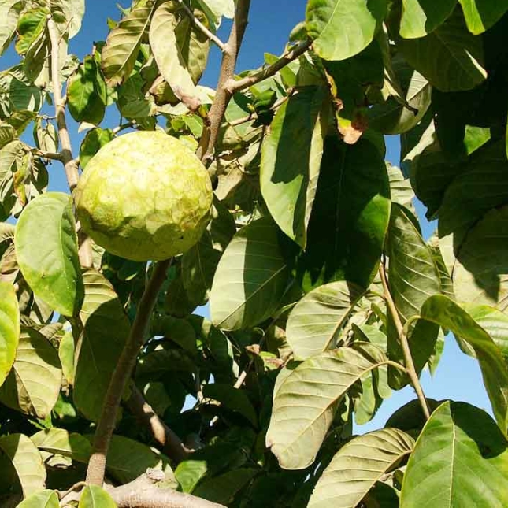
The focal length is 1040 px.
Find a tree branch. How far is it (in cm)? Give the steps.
Location: (124, 373)
Edge pixels: (88, 483), (163, 260)
Apparent size = √((163 − 88)² + (483 − 260)²) = 235 px
Actual size ≈ 18.5 cm
Depth = focal length × actual size ÷ apparent size = 1040 × 18.5 ÷ 235 = 81.9 cm
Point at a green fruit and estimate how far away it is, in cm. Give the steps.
Location: (145, 196)
Edge pixels: (74, 196), (211, 196)
Apparent size = 211 − 74 = 137 px
Actual size ≈ 9.9 cm
Depth = focal length × actual size ÷ apparent size = 1040 × 9.9 ÷ 137 = 75.2 cm
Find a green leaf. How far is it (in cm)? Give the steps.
Location: (293, 161)
Edge pixels: (287, 235), (302, 89)
Apparent size = √((302 − 287)² + (235 − 89)²) = 147 px
Actual size ≈ 10.7 cm
Depth = focal length × actual size ÷ apparent size = 1040 × 10.7 ÷ 147 = 75.7 cm
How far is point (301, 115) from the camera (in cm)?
77.9
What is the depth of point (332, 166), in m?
0.810
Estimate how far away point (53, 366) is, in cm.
90.9
